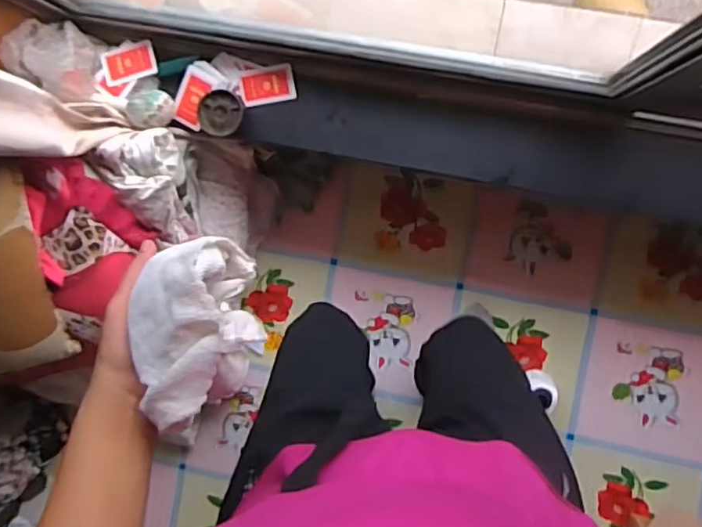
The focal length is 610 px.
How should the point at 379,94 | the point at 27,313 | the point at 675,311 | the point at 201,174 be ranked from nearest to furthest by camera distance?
1. the point at 27,313
2. the point at 379,94
3. the point at 201,174
4. the point at 675,311

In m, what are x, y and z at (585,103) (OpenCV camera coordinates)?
(0.372, -0.254, 0.951)

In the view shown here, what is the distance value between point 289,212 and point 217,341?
904 millimetres

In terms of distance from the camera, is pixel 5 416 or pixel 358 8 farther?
pixel 5 416

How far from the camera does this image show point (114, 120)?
38.13 inches

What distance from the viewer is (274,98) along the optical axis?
3.324 ft

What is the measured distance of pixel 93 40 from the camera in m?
0.975

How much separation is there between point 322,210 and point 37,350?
60.0cm

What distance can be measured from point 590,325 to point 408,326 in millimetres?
368

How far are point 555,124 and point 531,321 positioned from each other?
44.9cm

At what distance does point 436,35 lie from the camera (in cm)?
100.2

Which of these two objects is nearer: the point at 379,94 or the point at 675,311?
the point at 379,94

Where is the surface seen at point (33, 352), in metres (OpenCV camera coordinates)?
(-0.471, 0.131, 0.911)

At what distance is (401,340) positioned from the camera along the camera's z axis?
4.237 feet

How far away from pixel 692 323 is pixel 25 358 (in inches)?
47.64

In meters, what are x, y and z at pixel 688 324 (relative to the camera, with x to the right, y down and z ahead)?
(0.675, 0.120, 1.239)

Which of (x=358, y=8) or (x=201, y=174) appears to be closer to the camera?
(x=358, y=8)

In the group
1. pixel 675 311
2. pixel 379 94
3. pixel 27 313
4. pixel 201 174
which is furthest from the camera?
pixel 675 311

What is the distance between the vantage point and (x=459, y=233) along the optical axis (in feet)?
4.172

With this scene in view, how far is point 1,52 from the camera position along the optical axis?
815 mm

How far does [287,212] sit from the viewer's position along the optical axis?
1.293 meters

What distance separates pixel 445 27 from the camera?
0.997 meters

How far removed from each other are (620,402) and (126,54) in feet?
3.710
